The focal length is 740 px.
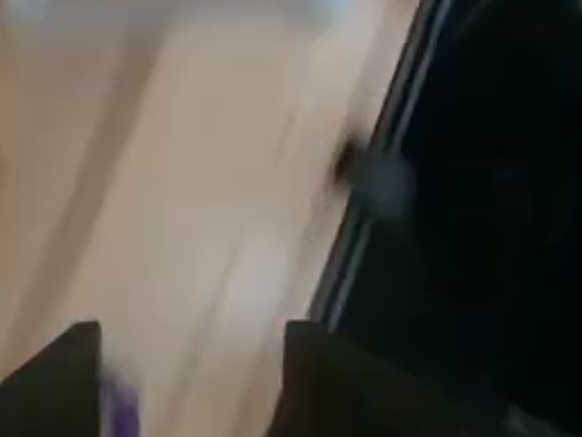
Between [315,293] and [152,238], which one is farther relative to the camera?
[315,293]

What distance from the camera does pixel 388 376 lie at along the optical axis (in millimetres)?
90

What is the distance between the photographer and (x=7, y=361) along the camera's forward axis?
25.2cm

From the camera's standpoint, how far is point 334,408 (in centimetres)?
8.9

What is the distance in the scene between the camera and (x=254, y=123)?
321 millimetres

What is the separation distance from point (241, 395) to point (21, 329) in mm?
122

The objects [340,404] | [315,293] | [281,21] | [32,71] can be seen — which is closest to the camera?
[340,404]

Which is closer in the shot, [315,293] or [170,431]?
[170,431]

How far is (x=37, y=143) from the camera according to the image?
247mm

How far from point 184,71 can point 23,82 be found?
0.07m

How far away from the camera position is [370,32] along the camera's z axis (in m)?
0.36

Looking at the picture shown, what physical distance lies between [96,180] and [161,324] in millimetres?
71

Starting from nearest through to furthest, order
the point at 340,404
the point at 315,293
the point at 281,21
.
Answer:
the point at 340,404 → the point at 281,21 → the point at 315,293

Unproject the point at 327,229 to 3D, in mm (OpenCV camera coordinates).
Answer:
(16, 5, 365)

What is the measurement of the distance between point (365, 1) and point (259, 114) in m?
0.08

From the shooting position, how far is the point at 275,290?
34.7 cm

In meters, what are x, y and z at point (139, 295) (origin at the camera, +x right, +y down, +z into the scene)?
(-0.061, 0.031, 0.291)

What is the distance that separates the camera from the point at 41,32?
0.24 meters

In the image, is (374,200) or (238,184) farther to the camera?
(374,200)

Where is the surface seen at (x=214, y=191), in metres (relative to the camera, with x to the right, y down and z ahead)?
(-0.033, -0.011, 0.311)

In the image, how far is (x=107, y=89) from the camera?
0.869 ft

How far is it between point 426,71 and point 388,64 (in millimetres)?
29

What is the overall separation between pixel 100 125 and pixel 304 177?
0.11 meters
